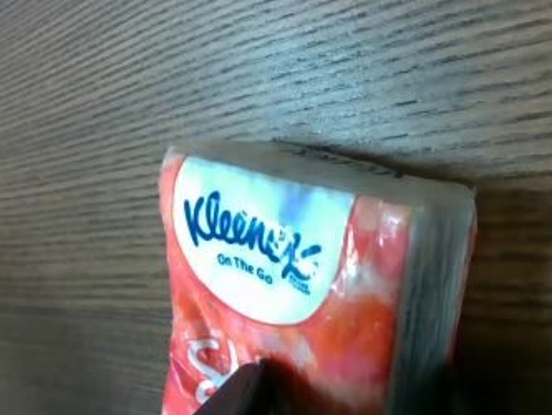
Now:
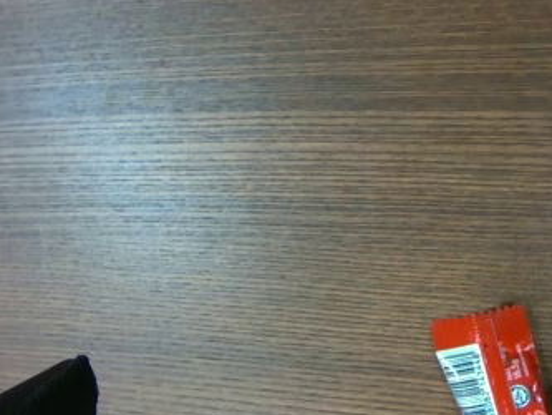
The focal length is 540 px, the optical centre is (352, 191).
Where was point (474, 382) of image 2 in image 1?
out of view
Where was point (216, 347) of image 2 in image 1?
out of view
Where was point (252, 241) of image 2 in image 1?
out of view
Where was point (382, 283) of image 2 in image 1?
out of view
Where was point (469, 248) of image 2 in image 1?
out of view
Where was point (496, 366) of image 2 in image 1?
out of view
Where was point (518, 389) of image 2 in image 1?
out of view
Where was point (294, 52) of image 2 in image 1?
out of view
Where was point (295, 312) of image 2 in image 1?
out of view
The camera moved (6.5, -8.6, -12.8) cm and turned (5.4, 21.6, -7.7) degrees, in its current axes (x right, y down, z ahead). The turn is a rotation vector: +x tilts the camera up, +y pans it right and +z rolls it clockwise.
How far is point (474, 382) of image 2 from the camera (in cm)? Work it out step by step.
Match in image 1: out of view, so can't triangulate
Estimated depth ~ 18.8 cm
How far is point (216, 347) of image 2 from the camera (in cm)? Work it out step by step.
Match in image 1: out of view, so can't triangulate
Estimated depth ~ 21.7 cm
